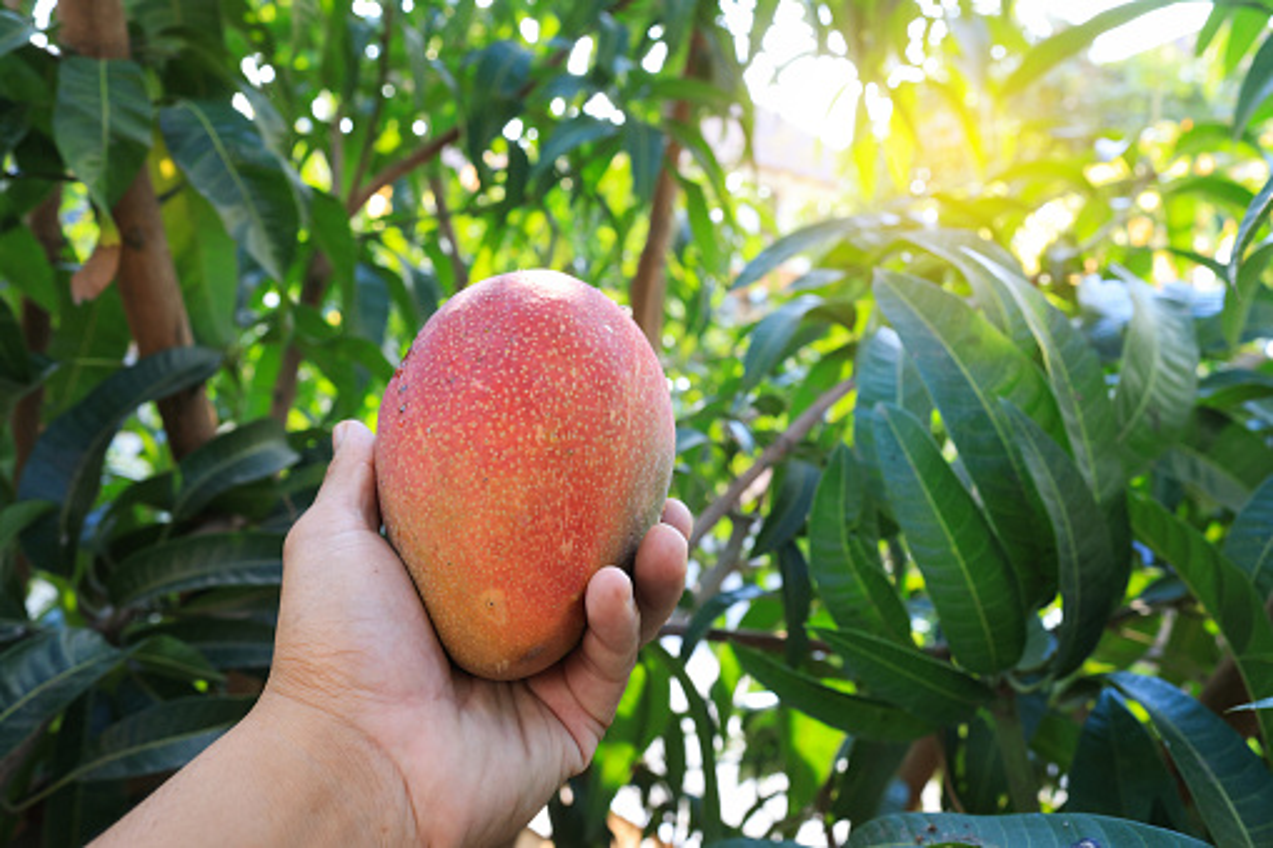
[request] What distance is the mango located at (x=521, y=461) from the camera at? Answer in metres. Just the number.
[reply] 0.45
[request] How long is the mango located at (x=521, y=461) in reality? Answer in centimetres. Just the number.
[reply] 12
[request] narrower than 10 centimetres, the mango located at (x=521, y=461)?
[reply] Yep
